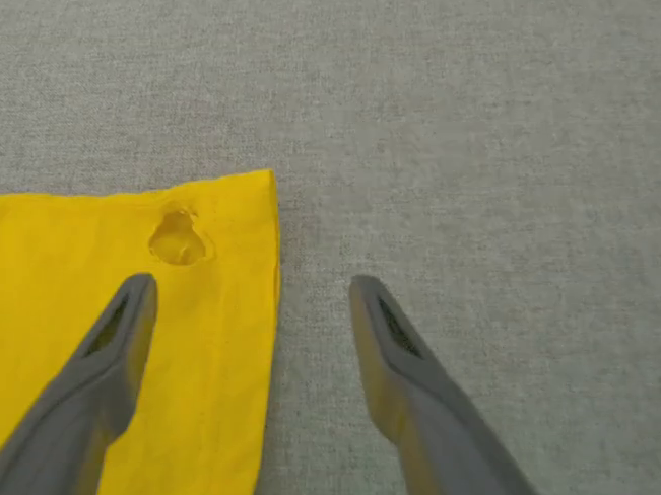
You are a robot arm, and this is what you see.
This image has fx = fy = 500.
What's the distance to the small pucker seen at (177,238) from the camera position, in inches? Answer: around 6.2 inches
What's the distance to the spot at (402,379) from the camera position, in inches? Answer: around 3.2 inches
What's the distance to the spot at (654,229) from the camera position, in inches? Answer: around 6.5 inches
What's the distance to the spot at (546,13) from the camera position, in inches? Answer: around 8.2 inches
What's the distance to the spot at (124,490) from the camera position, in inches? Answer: around 5.1 inches
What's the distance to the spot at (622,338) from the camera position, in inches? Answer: around 5.9 inches
